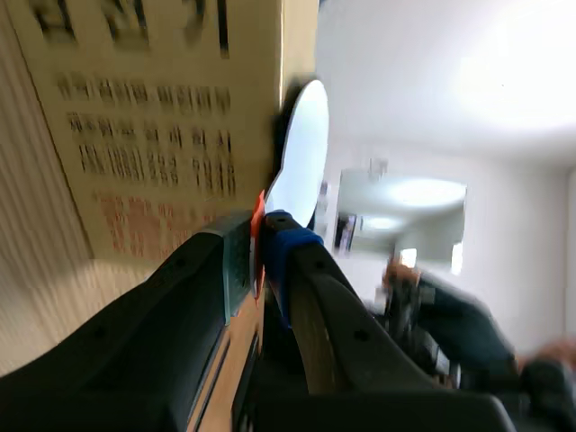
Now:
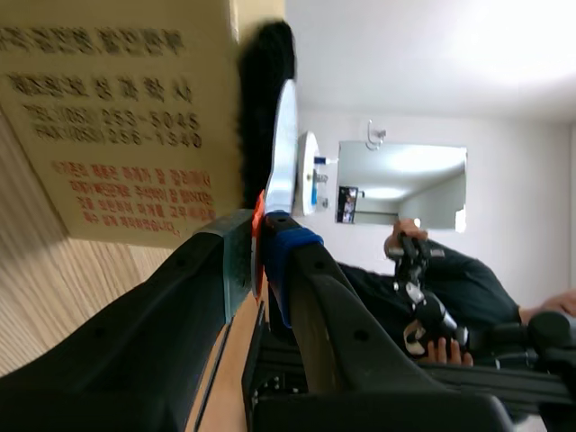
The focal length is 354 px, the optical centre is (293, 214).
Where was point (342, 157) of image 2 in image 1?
[343, 184]
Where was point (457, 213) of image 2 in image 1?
[454, 247]
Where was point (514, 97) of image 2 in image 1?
[514, 140]
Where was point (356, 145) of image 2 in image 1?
[358, 174]
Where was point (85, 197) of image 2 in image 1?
[117, 226]
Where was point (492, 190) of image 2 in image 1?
[490, 228]
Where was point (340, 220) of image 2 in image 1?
[337, 247]
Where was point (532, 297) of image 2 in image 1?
[525, 339]
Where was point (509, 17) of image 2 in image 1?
[513, 65]
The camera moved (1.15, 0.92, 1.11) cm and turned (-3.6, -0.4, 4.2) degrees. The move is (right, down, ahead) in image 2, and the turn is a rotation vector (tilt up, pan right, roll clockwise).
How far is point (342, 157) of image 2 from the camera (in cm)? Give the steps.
In image 1: (343, 184)
Lens distortion: small
Without the rotation = (343, 184) rotated by (3.6, 0.4, -4.2) degrees = (343, 158)
Parallax in x = 343 - 342 = 1 px, too small to triangulate
Depth by eye ≈ 256.1 cm
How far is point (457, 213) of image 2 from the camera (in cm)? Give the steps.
In image 1: (454, 247)
Lens distortion: small
Without the rotation = (454, 247) rotated by (3.6, 0.4, -4.2) degrees = (458, 213)
Parallax in x = 458 - 457 = 1 px, too small to triangulate
Depth by eye ≈ 241.2 cm
